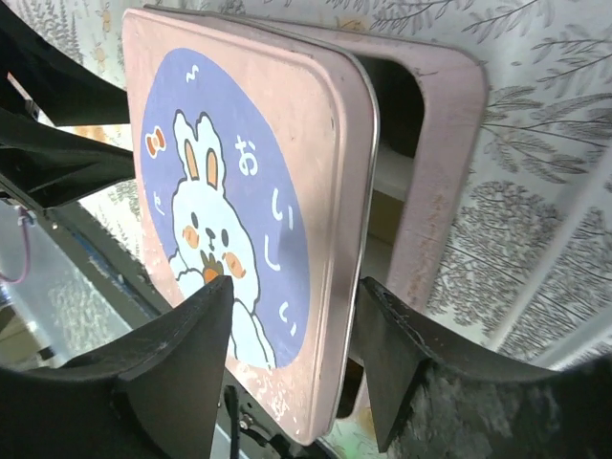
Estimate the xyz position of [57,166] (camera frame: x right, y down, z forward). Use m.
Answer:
(-0.152, -0.038, 0.249)

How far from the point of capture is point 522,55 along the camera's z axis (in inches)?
6.33

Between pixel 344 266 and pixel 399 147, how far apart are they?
0.065 meters

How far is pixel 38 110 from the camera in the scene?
0.289 metres

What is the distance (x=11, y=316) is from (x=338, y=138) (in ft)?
9.616

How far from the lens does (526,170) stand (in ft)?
0.568

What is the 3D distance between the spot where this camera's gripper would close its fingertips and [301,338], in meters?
0.029

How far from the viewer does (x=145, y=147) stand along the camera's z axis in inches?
9.82

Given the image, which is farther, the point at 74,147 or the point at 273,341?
the point at 74,147

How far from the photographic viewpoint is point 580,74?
15.1 cm

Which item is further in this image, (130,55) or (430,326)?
(130,55)

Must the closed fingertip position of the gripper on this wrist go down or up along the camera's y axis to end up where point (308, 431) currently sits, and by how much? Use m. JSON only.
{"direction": "down", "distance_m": 0.070}

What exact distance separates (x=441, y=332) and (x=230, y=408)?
34.4 centimetres

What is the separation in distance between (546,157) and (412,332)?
0.382 ft

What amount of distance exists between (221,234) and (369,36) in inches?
4.53

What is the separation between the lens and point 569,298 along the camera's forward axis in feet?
0.585

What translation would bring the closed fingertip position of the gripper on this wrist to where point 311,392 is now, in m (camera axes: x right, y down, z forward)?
(0.006, 0.047, 0.021)

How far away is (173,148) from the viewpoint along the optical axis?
218 millimetres

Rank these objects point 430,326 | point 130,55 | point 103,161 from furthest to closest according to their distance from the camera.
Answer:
1. point 103,161
2. point 130,55
3. point 430,326

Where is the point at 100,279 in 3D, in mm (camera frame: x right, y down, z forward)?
(-263, 64, 522)

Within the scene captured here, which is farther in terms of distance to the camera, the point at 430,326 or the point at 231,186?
the point at 231,186

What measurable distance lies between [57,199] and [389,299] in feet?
0.800

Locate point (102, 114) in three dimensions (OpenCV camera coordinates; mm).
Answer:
(-142, -80, 284)

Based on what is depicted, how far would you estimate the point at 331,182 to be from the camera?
0.431 feet

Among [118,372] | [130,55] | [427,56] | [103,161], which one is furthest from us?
[103,161]

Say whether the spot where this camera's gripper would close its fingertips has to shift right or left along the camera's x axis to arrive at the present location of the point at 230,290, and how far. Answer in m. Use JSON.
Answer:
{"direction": "left", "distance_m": 0.022}

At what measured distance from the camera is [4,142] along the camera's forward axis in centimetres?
20.7
